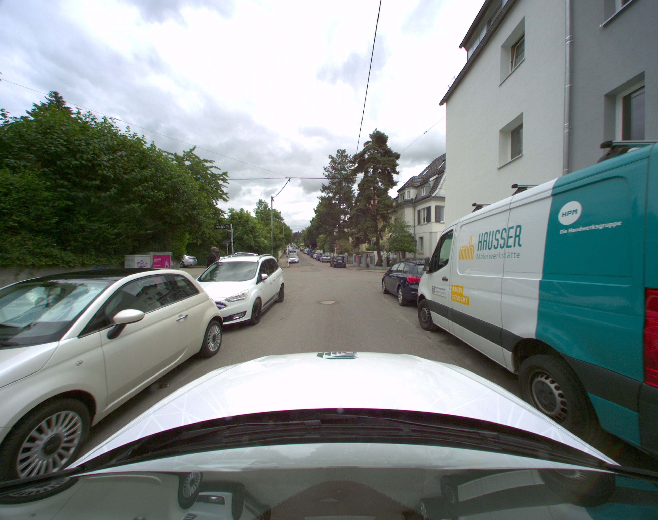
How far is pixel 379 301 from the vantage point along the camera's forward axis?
8.80 meters

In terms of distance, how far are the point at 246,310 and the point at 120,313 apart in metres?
3.09

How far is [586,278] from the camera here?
1854mm

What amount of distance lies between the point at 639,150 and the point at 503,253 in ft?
4.46

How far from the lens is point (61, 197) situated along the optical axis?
20.0 ft

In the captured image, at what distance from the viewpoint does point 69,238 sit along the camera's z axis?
21.8ft

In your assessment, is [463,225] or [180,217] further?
[180,217]

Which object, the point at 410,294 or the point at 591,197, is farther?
the point at 410,294

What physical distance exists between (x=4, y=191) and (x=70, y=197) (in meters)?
1.35

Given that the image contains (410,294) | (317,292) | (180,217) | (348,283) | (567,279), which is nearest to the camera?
(567,279)

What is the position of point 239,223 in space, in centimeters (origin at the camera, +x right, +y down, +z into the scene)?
(-1078, -395, 2814)

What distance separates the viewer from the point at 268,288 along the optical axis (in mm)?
6947

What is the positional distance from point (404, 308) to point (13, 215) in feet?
31.8

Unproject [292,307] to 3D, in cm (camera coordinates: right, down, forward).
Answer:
(-130, 152, 778)

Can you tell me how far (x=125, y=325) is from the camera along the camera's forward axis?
240 centimetres

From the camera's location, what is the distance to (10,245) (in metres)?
5.20

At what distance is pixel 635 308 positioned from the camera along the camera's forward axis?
154 centimetres

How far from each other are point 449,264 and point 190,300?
4142 millimetres

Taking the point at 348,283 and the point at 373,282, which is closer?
the point at 348,283

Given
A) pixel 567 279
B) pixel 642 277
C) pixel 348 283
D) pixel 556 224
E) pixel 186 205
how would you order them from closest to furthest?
pixel 642 277 < pixel 567 279 < pixel 556 224 < pixel 186 205 < pixel 348 283

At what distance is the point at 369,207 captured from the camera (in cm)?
3518

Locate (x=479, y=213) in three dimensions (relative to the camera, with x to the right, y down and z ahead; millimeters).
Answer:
(2031, -622, 3433)

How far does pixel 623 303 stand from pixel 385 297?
816 cm
